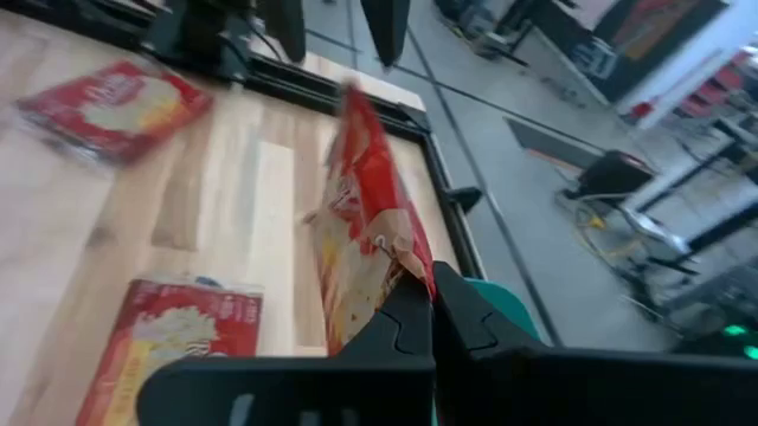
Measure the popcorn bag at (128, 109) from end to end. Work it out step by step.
Real size ≈ 16.2 cm
Edge pixels: (47, 141), (191, 86)
Apparent size = sqrt((191 - 47)^2 + (141 - 86)^2) = 154 px
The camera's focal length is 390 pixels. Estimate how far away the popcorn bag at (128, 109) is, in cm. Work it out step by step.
Distance = focal length * real size / apparent size = 390 * 16.2 / 154 = 41.0 cm
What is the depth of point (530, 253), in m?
2.303
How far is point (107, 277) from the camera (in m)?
0.302
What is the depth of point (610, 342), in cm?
209.5
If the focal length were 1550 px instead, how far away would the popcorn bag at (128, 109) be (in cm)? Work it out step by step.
Distance = focal length * real size / apparent size = 1550 * 16.2 / 154 = 163.1 cm
